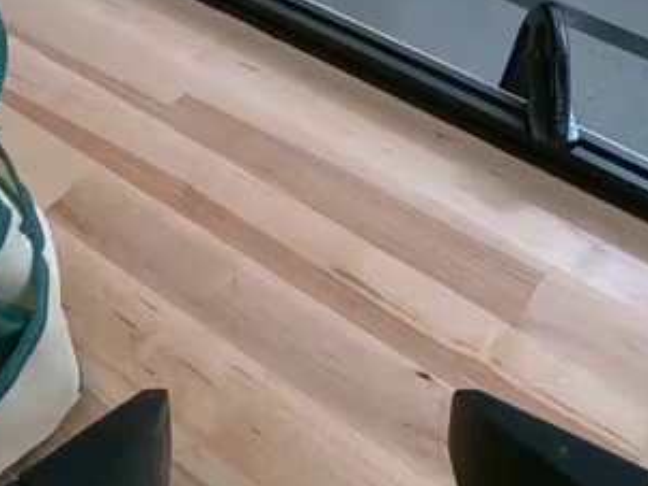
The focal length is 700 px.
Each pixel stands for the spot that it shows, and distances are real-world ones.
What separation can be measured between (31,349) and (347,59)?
0.933ft

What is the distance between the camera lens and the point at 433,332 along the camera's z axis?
33.5 centimetres

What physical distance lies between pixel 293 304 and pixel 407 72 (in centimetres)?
15.9

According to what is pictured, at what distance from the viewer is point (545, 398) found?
1.049ft

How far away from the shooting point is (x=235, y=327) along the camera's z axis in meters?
0.328

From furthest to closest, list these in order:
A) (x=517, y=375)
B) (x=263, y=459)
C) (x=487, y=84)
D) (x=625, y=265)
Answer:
1. (x=487, y=84)
2. (x=625, y=265)
3. (x=517, y=375)
4. (x=263, y=459)

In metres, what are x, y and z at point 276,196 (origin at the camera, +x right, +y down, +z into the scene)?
(-0.026, -0.024, 0.374)

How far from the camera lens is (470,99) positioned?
40.4 centimetres

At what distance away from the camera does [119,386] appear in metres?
0.307

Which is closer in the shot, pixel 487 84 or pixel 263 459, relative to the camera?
pixel 263 459

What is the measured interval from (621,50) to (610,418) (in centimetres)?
149.8

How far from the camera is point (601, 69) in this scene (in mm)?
1591

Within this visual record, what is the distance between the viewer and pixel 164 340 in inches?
12.64

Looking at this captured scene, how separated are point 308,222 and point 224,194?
0.048 meters

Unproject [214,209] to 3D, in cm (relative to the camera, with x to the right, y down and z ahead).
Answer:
(-5.8, -1.7, 36.7)

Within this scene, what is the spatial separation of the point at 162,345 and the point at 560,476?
0.868 feet

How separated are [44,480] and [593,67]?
169.0 cm

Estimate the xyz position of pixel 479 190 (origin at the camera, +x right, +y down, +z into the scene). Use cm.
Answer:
(8.2, -2.8, 38.6)

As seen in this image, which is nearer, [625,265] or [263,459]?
[263,459]

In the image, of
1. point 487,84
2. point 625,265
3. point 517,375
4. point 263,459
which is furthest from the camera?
point 487,84

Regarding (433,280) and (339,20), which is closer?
(433,280)

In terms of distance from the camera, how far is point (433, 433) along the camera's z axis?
0.306m

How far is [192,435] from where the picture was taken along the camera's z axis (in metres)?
0.296
